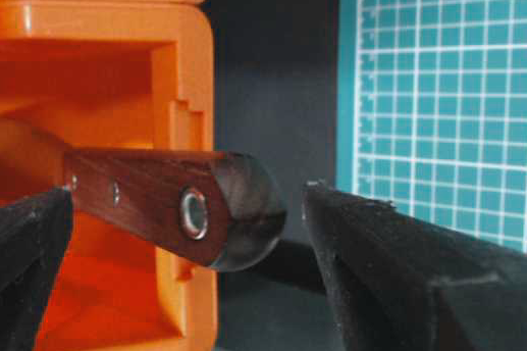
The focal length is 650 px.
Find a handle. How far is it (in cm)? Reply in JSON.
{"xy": [209, 206], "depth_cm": 13.4}
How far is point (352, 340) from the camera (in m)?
0.132
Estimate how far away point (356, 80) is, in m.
0.318
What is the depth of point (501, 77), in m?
0.271
